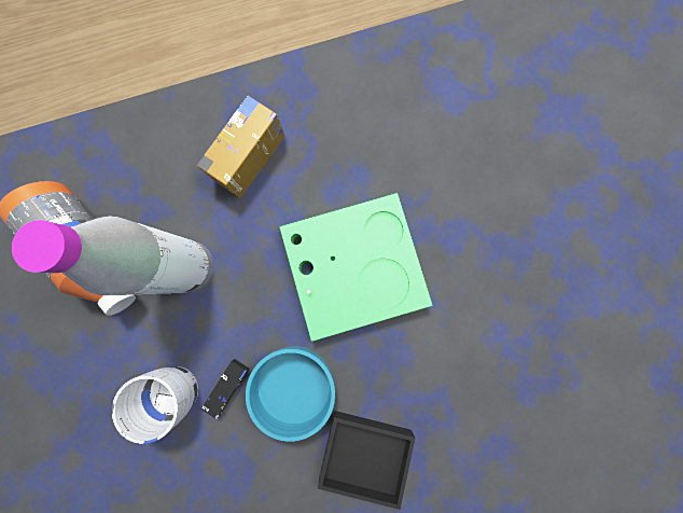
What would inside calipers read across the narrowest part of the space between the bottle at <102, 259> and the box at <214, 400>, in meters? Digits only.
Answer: 0.087
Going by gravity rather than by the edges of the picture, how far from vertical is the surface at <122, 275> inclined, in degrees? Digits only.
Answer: 24
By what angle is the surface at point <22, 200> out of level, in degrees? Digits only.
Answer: 12
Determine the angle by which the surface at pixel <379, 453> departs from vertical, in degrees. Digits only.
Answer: 90
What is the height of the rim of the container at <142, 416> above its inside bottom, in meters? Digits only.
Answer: 0.054
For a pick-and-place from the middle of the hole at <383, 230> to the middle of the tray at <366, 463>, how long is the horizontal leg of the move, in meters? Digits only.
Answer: 0.241
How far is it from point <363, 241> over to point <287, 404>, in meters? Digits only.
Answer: 0.194
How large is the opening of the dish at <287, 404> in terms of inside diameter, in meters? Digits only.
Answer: 0.082
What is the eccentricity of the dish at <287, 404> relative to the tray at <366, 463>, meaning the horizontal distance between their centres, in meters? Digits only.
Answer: 0.106
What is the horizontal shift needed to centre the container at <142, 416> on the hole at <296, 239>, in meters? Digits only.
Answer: 0.213
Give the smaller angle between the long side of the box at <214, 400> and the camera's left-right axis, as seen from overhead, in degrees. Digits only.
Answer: 58
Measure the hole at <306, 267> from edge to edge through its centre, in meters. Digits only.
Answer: 0.016
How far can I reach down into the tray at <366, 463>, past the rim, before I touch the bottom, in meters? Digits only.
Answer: 0.016
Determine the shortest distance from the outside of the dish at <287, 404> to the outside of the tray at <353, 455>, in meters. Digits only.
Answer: 0.007
